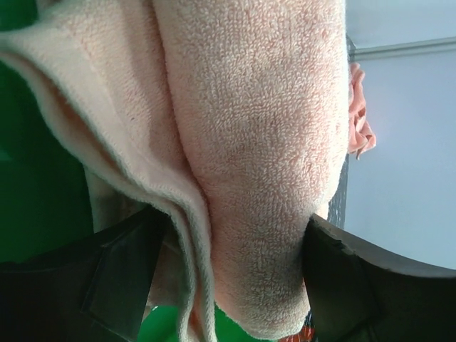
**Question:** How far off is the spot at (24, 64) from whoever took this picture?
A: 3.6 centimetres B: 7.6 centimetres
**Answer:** B

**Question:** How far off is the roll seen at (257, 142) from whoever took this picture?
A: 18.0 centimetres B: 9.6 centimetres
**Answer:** B

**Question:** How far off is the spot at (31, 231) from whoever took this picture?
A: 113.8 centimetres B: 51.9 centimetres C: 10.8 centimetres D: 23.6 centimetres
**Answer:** C

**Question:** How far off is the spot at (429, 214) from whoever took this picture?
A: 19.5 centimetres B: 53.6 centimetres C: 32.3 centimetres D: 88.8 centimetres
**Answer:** D

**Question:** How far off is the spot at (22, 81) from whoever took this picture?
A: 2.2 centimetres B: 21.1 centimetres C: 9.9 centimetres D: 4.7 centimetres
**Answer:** C

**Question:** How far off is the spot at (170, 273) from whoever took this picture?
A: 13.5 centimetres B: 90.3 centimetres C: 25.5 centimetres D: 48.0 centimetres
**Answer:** A

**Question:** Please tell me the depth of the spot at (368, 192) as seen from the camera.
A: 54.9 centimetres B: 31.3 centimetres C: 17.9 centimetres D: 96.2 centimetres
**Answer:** D

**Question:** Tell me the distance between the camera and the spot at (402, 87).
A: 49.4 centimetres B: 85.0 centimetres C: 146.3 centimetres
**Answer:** B

